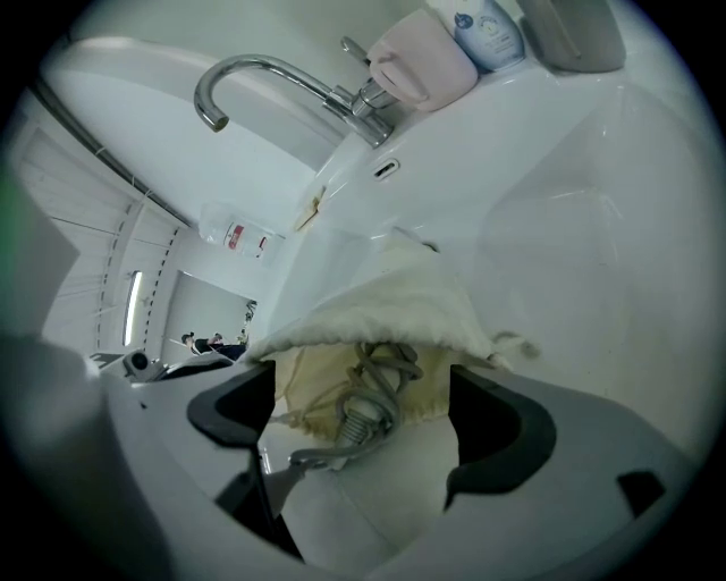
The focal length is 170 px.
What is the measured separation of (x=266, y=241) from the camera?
1.206 meters

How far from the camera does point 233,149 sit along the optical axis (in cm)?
37.4

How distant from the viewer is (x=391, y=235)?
1.086 feet

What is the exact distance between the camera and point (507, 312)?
0.460 ft

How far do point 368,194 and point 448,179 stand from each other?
0.470 feet

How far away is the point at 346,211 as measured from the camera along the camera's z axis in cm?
35.4

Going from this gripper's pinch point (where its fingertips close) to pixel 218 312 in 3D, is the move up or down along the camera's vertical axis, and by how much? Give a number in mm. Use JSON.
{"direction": "down", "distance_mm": 561}

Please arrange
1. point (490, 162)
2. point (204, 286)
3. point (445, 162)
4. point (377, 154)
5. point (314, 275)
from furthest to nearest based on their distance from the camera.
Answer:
point (204, 286)
point (314, 275)
point (377, 154)
point (445, 162)
point (490, 162)

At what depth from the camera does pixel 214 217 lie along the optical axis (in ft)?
3.145

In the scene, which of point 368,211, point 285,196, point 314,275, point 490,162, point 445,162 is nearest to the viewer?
point 490,162

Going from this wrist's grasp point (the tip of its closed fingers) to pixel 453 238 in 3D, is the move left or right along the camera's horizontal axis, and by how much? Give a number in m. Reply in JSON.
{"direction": "right", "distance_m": 0.136}

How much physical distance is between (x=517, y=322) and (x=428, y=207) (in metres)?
0.196

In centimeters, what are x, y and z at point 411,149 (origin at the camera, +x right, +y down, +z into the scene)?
(5.9, -16.9, 17.6)

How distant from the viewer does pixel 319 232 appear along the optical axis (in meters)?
0.449

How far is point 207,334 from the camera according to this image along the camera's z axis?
302.2cm

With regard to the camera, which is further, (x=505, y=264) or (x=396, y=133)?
(x=396, y=133)

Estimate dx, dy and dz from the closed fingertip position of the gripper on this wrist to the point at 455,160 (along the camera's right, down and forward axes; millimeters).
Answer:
(113, -198, 51)

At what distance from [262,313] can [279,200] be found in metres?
0.489

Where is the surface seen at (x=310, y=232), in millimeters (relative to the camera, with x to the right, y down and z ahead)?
(-147, -147, 447)

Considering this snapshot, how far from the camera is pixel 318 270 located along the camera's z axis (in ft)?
1.490

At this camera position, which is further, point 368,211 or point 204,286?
point 204,286

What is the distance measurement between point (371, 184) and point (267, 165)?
1.373ft

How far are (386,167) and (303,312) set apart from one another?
0.381 meters

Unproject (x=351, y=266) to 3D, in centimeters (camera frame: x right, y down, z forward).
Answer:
(-3.0, -4.6, 40.1)

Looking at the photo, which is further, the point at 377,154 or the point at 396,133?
the point at 377,154

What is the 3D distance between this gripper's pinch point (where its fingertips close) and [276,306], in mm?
378

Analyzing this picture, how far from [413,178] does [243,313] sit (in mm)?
4425
